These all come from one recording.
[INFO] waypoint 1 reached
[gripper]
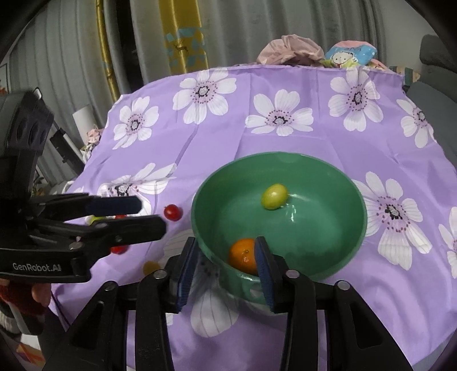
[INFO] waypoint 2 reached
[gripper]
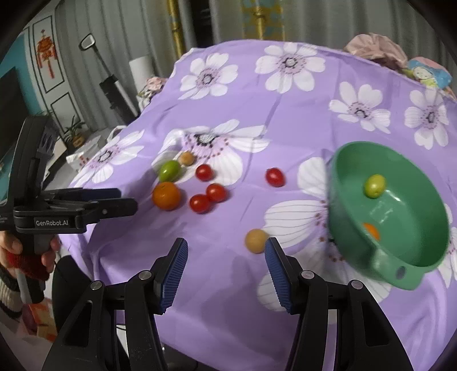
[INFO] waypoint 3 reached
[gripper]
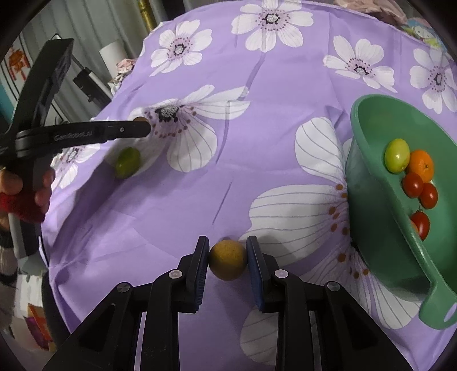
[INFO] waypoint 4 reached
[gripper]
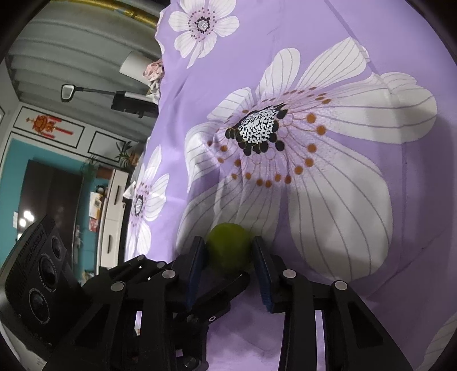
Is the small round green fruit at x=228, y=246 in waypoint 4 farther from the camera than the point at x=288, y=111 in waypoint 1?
No
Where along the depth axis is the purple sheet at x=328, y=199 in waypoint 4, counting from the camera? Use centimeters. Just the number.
9
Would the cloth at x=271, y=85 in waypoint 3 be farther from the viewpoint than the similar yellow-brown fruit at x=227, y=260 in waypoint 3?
Yes
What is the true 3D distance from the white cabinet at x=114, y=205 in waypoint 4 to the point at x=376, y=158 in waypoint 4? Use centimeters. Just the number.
216
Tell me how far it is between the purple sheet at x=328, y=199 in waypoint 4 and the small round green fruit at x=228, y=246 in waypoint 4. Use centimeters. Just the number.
7
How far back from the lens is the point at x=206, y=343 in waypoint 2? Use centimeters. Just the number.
12
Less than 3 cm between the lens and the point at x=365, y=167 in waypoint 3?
No
